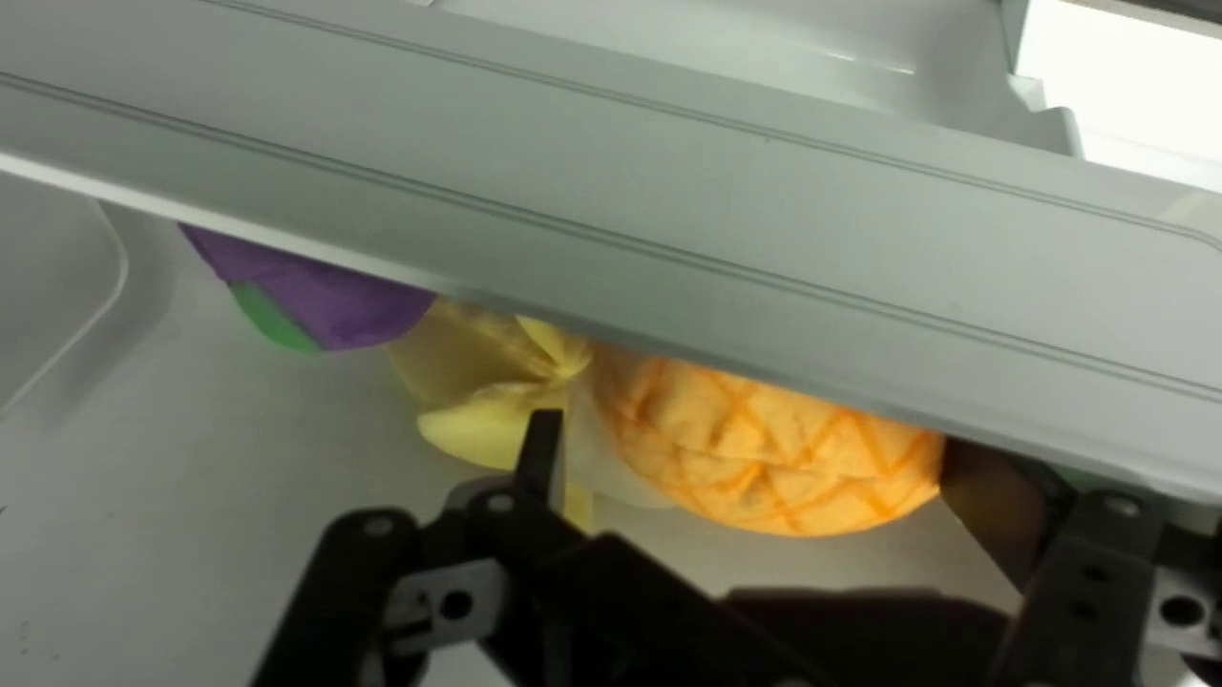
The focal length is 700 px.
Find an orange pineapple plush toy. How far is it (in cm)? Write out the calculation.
Location: (774, 461)
Opposite edges: (600, 413), (923, 503)
Apparent span = √((923 − 600)² + (503 − 413)²) = 335 px
Physical span ≈ 7.9 cm
Distance from the camera = focal length × physical span ÷ apparent span = 700 × 7.9 ÷ 335 = 16.5 cm
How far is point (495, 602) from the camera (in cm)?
11.6
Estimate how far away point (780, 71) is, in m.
0.487
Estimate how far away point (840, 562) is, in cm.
26.5
